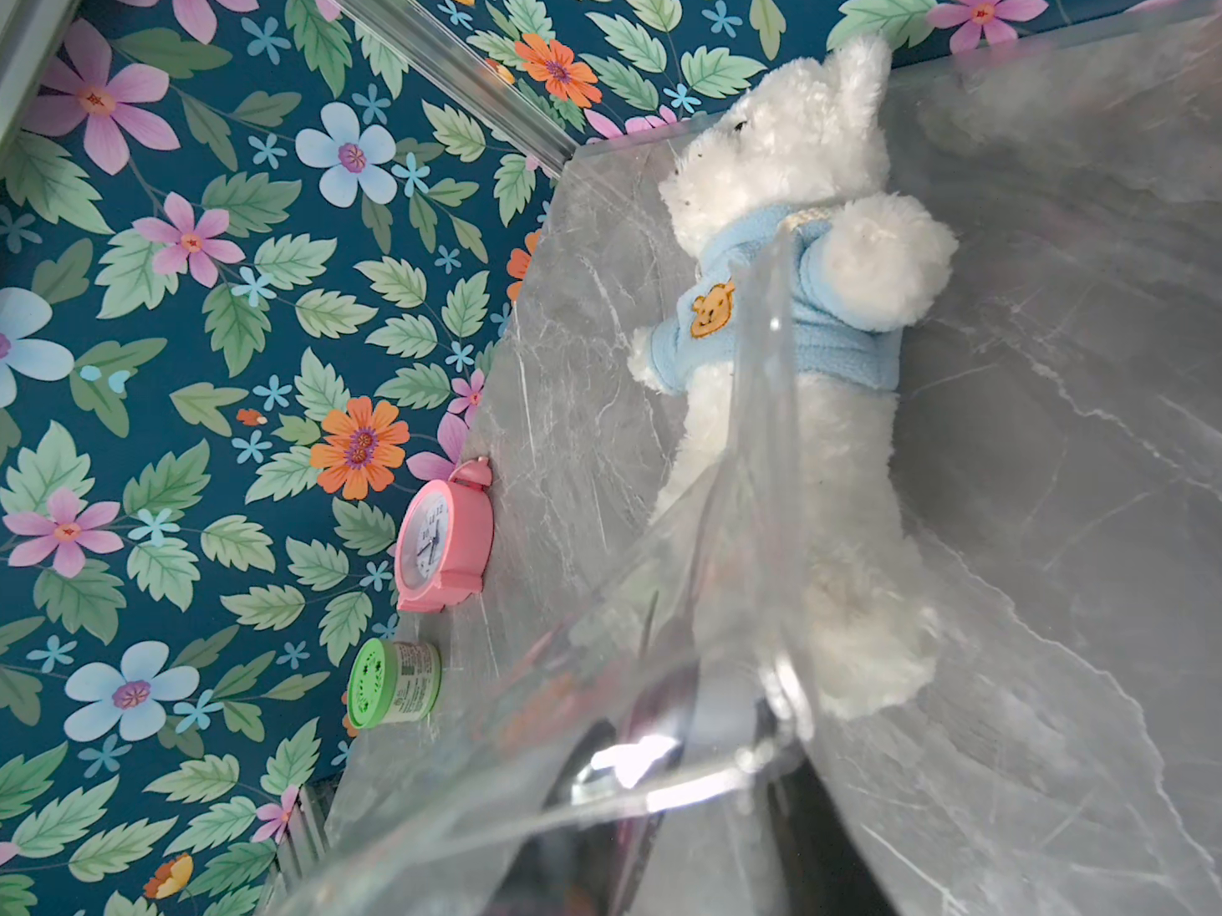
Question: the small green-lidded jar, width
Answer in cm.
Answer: 8.1 cm.

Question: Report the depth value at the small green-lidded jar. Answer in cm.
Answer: 48.8 cm.

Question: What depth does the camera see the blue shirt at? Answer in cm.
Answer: 24.1 cm.

